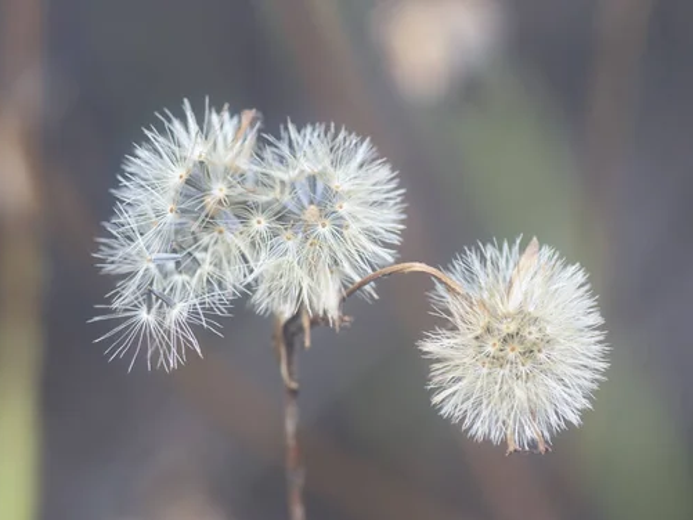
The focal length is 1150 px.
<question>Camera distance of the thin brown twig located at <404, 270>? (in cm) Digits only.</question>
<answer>7.6</answer>
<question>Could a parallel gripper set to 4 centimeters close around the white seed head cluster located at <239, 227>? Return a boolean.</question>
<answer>true</answer>
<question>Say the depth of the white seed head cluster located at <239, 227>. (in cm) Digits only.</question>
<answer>8.1</answer>
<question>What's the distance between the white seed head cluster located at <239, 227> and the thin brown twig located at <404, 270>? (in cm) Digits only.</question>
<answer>1.3</answer>
